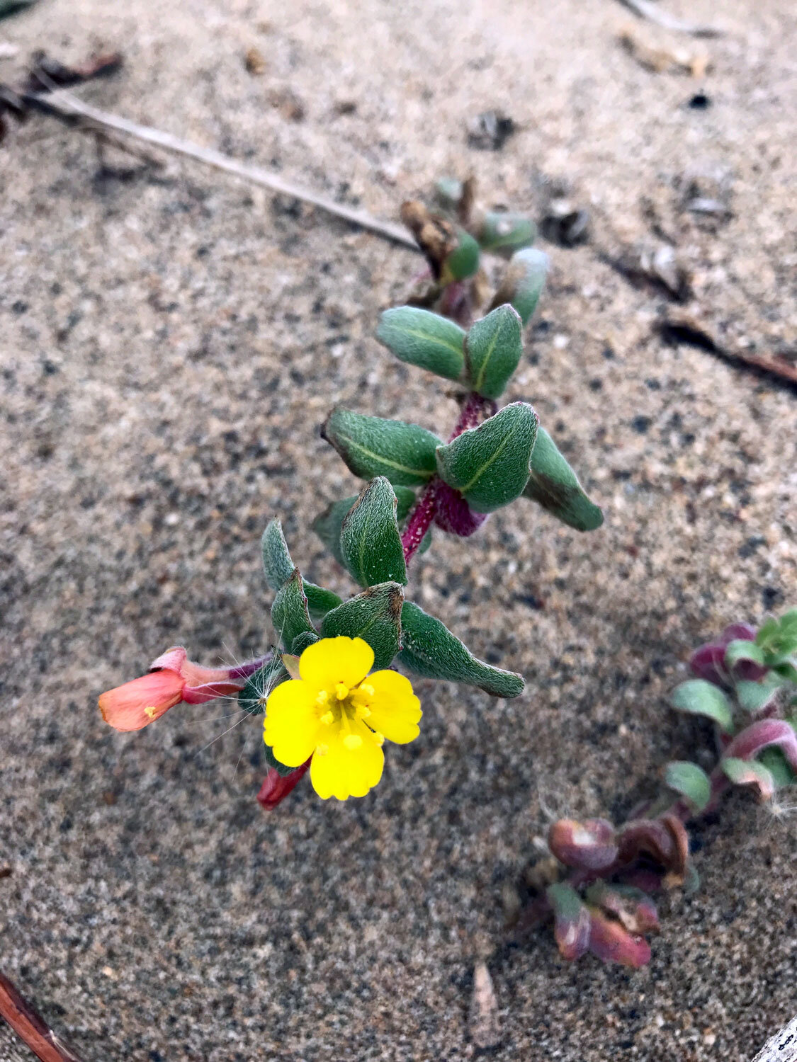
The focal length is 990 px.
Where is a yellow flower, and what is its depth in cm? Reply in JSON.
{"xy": [340, 717], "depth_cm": 9.3}
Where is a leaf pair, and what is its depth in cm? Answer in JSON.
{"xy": [457, 346], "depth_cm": 12.0}
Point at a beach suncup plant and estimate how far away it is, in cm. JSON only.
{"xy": [393, 522], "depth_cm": 9.2}
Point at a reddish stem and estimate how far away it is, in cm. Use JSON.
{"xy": [429, 490], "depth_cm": 11.0}
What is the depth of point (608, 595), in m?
0.133
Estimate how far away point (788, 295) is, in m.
0.151
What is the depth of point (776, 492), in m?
0.136
